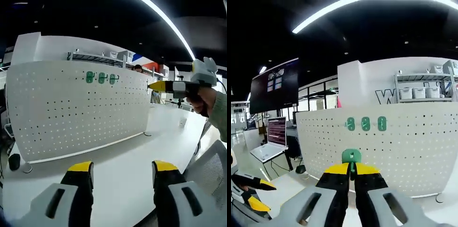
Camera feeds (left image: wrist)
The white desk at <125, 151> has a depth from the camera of 44 centimetres.
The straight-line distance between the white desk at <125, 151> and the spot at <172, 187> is 41 centimetres.
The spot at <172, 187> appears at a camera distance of 5 centimetres.
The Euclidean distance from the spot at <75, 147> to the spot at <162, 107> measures 169 centimetres.
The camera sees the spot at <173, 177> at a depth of 6 centimetres.
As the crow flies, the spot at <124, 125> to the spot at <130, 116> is 6 centimetres.
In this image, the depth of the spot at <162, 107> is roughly 168 centimetres.
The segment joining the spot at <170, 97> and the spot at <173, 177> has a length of 533 centimetres.
